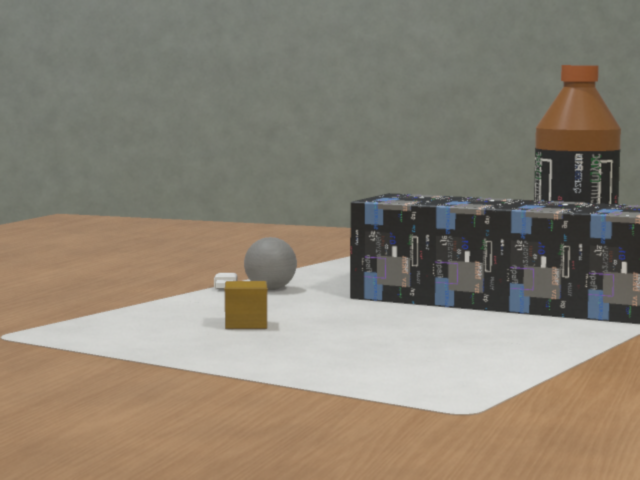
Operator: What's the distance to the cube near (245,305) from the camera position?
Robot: 83.0 cm
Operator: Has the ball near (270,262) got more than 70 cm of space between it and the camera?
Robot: Yes
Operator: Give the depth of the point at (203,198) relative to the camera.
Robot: 443.3 cm
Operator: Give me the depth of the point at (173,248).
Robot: 120.7 cm
